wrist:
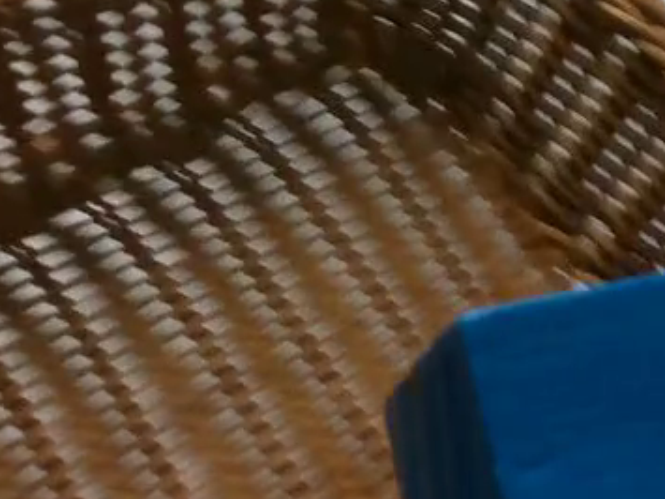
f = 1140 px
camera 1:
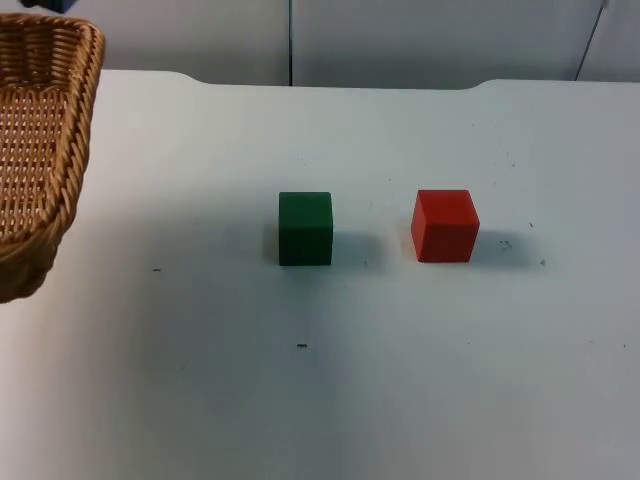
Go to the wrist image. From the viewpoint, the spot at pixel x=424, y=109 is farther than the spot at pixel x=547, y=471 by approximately 37 centimetres.
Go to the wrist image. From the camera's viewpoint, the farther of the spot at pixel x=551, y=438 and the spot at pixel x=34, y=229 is the spot at pixel x=34, y=229.
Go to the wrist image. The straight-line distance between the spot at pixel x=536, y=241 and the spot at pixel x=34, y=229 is 19 centimetres.
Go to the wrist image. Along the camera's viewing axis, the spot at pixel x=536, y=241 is 44 centimetres out.
